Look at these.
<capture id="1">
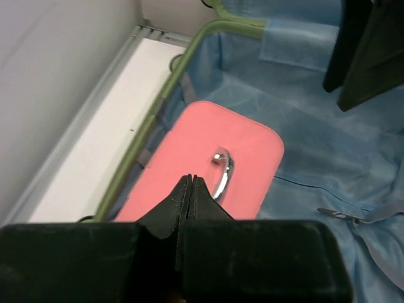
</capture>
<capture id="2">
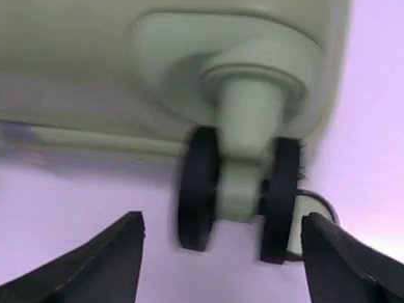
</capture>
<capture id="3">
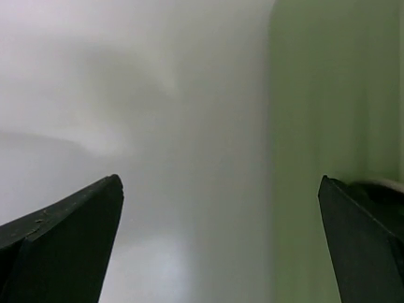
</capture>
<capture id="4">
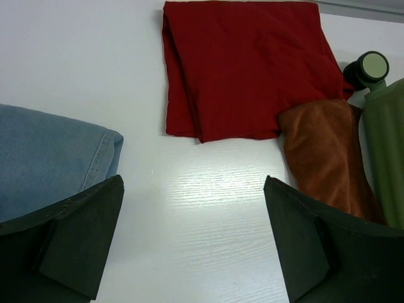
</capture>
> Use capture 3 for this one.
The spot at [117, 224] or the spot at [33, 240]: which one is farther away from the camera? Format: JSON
{"answer": "spot at [117, 224]"}
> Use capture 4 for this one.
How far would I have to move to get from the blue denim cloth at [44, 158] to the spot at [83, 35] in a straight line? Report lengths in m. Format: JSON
{"answer_m": 0.179}
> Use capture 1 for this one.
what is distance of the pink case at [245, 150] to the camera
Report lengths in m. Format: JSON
{"answer_m": 0.265}
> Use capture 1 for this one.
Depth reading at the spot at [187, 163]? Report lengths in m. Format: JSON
{"answer_m": 0.261}
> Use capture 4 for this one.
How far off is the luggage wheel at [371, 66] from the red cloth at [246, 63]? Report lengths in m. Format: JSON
{"answer_m": 0.226}
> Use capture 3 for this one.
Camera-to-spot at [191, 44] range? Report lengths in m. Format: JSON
{"answer_m": 0.187}
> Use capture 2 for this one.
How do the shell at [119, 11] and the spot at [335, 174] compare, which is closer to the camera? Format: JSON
{"answer": "shell at [119, 11]"}
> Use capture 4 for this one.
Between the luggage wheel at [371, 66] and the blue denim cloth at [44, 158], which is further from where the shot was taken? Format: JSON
{"answer": "luggage wheel"}
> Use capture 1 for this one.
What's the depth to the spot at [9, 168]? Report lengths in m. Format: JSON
{"answer_m": 0.413}
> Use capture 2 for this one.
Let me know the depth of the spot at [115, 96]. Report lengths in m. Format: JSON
{"answer_m": 0.199}
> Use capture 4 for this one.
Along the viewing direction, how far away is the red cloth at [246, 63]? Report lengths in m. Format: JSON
{"answer_m": 0.375}
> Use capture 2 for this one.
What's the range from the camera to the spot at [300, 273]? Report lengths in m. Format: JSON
{"answer_m": 0.333}
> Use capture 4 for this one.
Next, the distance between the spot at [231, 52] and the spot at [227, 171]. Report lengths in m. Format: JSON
{"answer_m": 0.176}
